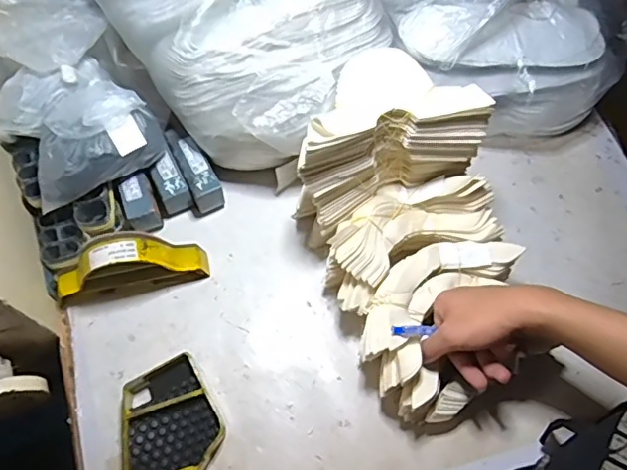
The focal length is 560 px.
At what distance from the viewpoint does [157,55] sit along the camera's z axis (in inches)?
22.76

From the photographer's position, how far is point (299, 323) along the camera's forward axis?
0.628m

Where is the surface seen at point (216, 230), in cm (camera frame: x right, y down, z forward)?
(-11.7, -0.5, 67.0)

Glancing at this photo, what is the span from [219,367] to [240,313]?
6.3cm

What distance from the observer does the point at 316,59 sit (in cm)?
58.1

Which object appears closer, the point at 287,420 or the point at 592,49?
the point at 287,420

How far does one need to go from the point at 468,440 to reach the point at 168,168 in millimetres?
446

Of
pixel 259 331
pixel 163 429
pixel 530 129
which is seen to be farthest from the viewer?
pixel 530 129

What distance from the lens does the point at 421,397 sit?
1.747 ft

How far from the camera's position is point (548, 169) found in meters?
0.721

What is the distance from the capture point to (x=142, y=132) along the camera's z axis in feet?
1.973

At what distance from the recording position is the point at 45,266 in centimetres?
62.2

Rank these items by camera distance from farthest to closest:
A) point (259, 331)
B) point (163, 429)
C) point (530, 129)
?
point (530, 129) → point (259, 331) → point (163, 429)

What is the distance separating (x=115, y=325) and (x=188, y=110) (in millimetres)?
252

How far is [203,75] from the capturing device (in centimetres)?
57.0

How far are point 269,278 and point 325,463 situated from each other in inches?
8.27

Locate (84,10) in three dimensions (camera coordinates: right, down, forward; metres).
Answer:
(-0.259, -0.255, 0.630)

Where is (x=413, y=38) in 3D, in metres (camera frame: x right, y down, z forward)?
(0.112, -0.221, 0.623)

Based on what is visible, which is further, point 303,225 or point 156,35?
point 303,225

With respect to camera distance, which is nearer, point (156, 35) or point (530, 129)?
point (156, 35)

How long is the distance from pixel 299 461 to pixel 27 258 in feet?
1.180

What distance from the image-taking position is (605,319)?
1.482 ft

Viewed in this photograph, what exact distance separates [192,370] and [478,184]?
0.349 metres
